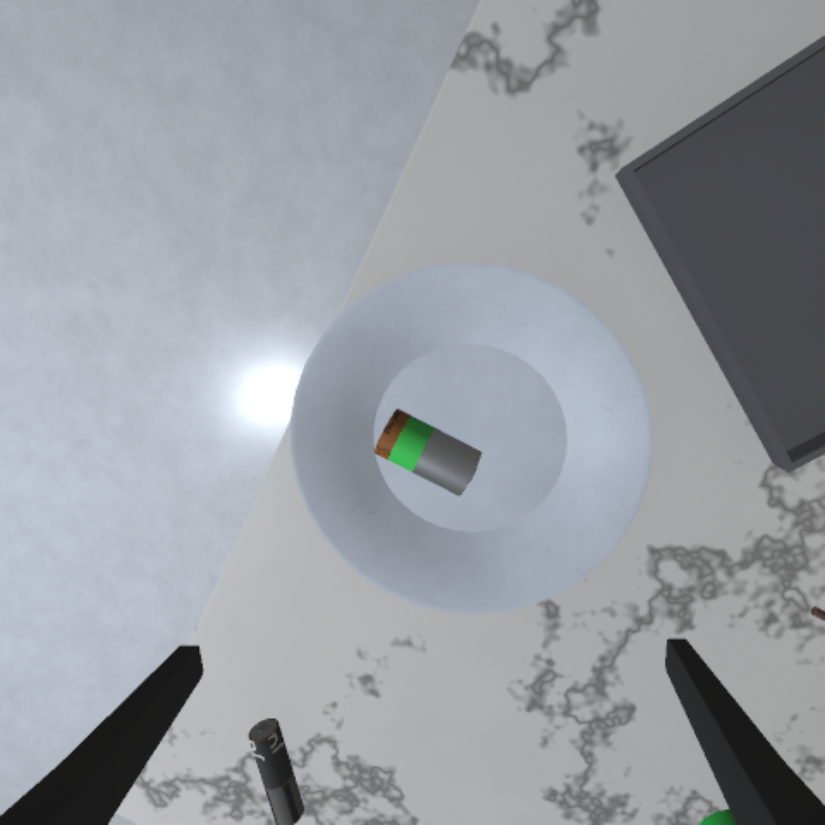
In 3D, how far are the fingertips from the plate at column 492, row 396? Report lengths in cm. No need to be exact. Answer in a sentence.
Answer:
The separation between the fingertips and the plate at column 492, row 396 measures 19 centimetres.
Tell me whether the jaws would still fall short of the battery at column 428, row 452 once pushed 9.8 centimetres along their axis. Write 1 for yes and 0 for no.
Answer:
1
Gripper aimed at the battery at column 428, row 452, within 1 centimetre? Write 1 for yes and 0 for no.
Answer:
0
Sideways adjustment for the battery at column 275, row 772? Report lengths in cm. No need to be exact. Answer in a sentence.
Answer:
The horizontal offset in the image from the tool tip to the battery at column 275, row 772 is 11 centimetres left.
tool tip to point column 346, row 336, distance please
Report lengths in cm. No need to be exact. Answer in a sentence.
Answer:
The gap from the gripper tips to point column 346, row 336 is around 20 centimetres.
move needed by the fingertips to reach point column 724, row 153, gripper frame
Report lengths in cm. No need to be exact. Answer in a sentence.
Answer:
To touch point column 724, row 153, the robot must shift its gripper 13 centimetres right, 12 centimetres up and 19 centimetres forward.
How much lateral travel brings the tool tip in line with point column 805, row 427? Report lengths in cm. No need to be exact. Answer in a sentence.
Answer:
Measured left/right from the fingertips, point column 805, row 427 sits 18 centimetres right.
